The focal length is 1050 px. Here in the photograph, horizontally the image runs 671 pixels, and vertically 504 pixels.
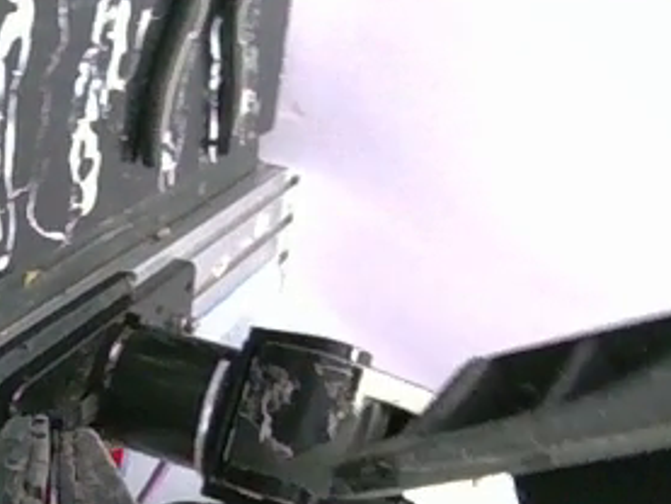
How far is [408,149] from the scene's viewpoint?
73.0 centimetres

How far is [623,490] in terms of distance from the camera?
0.217 meters

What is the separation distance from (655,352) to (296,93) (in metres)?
0.545

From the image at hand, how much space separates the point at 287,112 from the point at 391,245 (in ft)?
0.382

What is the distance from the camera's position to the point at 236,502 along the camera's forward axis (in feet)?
1.504

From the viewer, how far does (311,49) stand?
0.724m

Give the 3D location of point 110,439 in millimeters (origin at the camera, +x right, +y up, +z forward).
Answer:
(-107, -89, 489)

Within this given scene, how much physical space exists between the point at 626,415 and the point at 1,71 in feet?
0.808

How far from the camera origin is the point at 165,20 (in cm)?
49.6

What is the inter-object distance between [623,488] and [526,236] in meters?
0.518

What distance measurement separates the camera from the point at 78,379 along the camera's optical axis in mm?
469

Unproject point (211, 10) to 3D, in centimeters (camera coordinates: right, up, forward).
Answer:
(-6.5, 12.5, 55.4)

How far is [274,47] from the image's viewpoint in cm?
67.6

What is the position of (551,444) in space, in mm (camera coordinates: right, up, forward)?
(38, -36, 206)

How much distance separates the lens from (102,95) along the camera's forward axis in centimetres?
44.6

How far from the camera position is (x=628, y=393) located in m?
0.210
